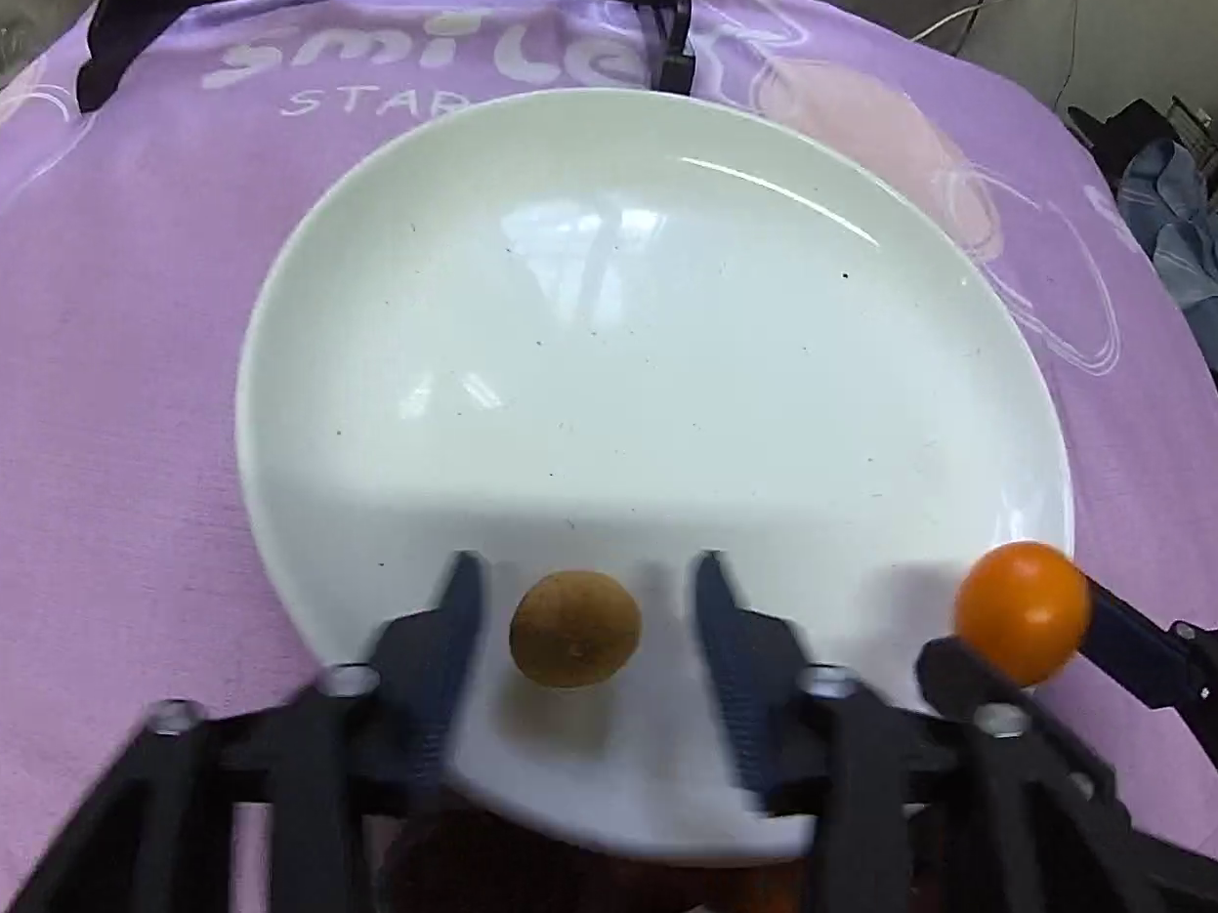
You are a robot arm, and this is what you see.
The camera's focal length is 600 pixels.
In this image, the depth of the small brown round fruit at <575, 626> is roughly 4.3 inches.
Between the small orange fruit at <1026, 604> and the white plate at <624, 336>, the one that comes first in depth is the small orange fruit.
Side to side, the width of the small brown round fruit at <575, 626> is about 1.0 inches.
